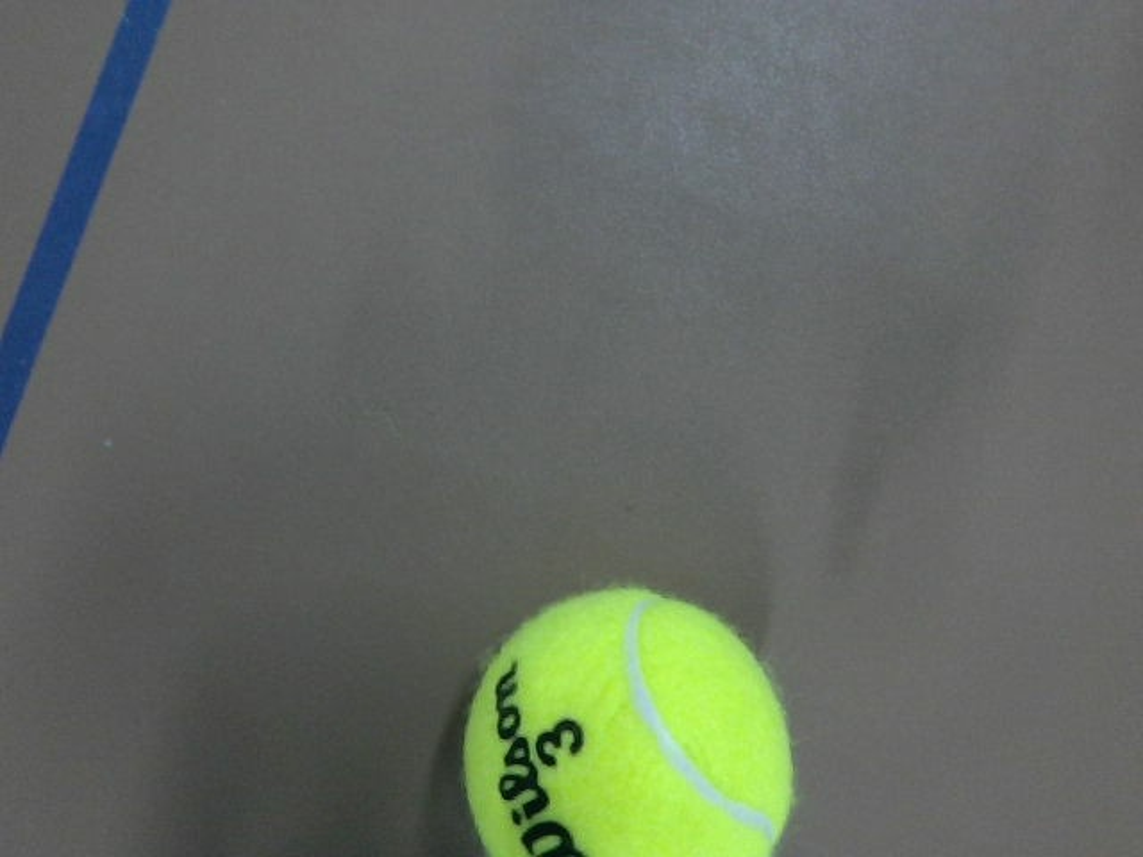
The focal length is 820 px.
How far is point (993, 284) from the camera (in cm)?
21.0
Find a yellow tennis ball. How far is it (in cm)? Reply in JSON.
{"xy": [625, 732], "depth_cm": 15.0}
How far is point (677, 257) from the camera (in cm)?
20.7
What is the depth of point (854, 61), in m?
0.207
